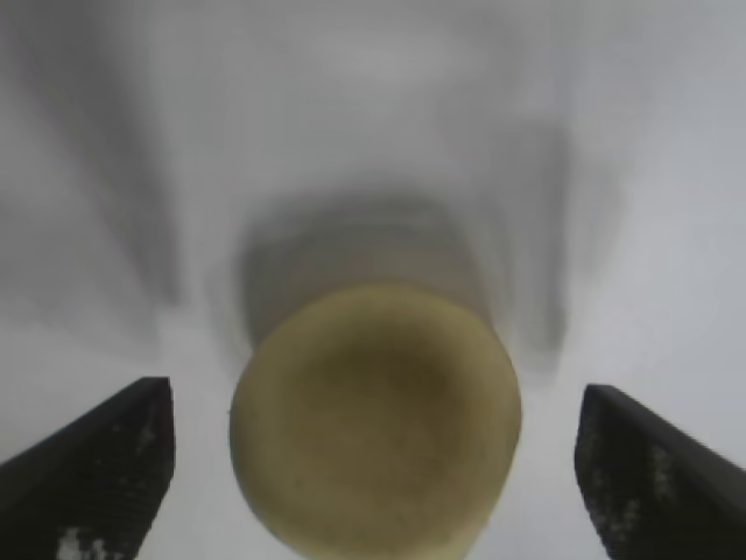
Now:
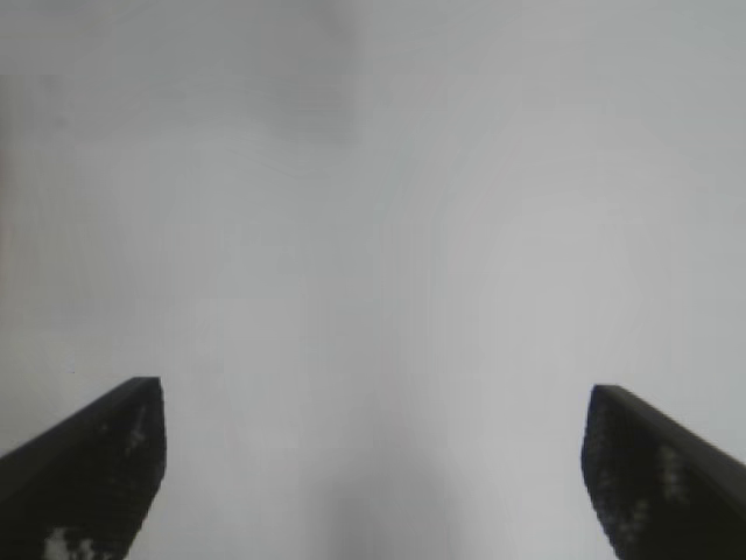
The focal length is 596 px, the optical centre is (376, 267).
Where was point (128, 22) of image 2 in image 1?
[145, 25]
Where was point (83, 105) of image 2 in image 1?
[68, 179]
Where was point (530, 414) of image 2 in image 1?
out of view
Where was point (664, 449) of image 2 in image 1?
on the gripper
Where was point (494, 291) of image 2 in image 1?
out of view
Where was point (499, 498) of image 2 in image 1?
out of view
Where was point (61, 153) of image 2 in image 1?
[34, 260]
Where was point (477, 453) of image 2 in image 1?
out of view
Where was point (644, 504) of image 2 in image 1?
on the gripper
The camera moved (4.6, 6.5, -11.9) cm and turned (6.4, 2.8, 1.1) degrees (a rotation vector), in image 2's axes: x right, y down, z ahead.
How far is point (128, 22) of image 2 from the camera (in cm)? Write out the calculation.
Match in image 1: (145, 25)
Lens distortion: small
Corrected for the turn = (145, 25) rotated by (-6.4, -2.8, -1.1) degrees = (116, 100)
Disparity in y = 100 - 22 = 78 px
Pixels from centre = 100 - 267 = -167 px
Depth = (focal length * move down - pixels from centre * move ahead) / disparity = (596 * 6.5 - (-167) * (-11.9)) / 78 = (3874 - 1987.3) / 78 = 1886.7 / 78 = 24.2 cm
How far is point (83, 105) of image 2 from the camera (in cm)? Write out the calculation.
Match in image 1: (68, 179)
Lens distortion: small
Corrected for the turn = (68, 179) rotated by (-6.4, -2.8, -1.1) degrees = (32, 251)
Disparity in y = 251 - 105 = 146 px
Pixels from centre = 251 - 267 = -16 px
Depth = (focal length * move down - pixels from centre * move ahead) / disparity = (596 * 6.5 - (-16) * (-11.9)) / 146 = (3874 - 190.4) / 146 = 3683.6 / 146 = 25.2 cm
